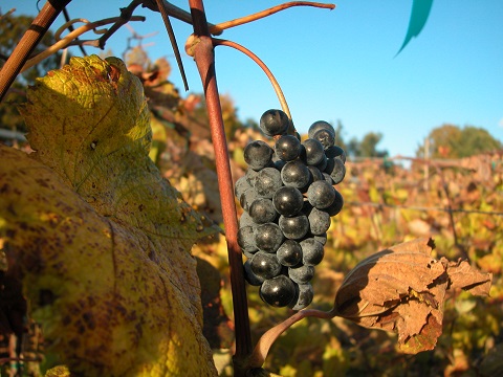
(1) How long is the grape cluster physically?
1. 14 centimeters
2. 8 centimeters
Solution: 2
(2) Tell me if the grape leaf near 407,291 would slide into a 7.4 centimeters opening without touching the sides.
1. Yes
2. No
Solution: 1
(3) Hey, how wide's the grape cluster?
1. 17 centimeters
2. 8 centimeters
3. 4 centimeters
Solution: 3
